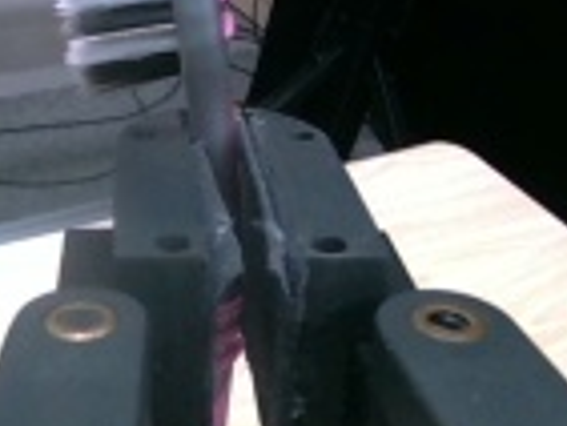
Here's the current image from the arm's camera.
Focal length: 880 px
the depth at point (x=38, y=210)?
A: 0.714 m
B: 1.524 m
C: 3.252 m
D: 6.938 m
Answer: B
Not the pixel distance, the real one: how far is point (x=492, y=295) from point (x=564, y=247)?
A: 0.063 m
B: 0.095 m
C: 0.142 m
Answer: B
Point (x=22, y=10) and point (x=492, y=295): which one is nearer to the camera?
A: point (x=22, y=10)
B: point (x=492, y=295)
Answer: B
Of the two, point (x=480, y=186) and point (x=146, y=162), which is closest to the camera?
A: point (x=146, y=162)
B: point (x=480, y=186)
Answer: A
Please report the distance between the lens and point (x=211, y=287).
A: 0.054 m
B: 0.082 m
Answer: B
